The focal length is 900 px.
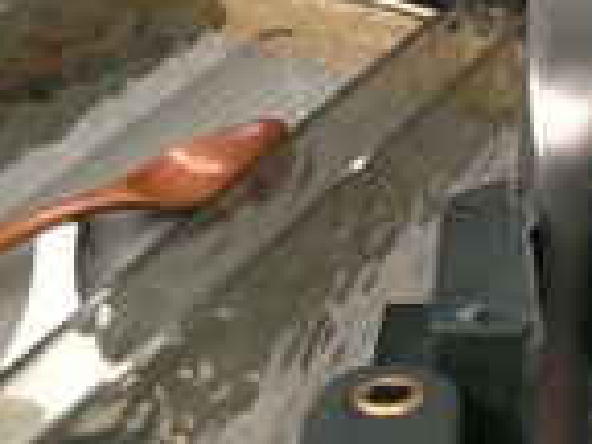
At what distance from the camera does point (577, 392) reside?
8.8cm

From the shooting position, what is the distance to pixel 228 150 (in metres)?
0.36

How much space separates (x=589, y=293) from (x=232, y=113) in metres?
0.34

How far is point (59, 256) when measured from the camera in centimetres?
34.1

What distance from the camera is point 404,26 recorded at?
402 mm

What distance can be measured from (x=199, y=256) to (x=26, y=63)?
6.95 inches

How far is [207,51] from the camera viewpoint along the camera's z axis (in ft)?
1.47

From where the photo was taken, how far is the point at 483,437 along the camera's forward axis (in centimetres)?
7.3

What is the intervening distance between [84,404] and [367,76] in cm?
13.5

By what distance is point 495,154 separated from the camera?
0.31 meters

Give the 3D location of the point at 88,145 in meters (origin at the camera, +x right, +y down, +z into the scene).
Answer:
(-0.088, -0.034, 0.416)

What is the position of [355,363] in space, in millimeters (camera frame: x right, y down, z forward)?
(20, 45, 289)

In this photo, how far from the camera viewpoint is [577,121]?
0.08 metres

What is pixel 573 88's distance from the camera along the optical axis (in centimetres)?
8.1

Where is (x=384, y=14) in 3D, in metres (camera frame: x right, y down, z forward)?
(0.041, -0.095, 0.406)

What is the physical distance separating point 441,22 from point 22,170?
19.5 cm

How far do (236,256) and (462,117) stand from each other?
8.7 cm
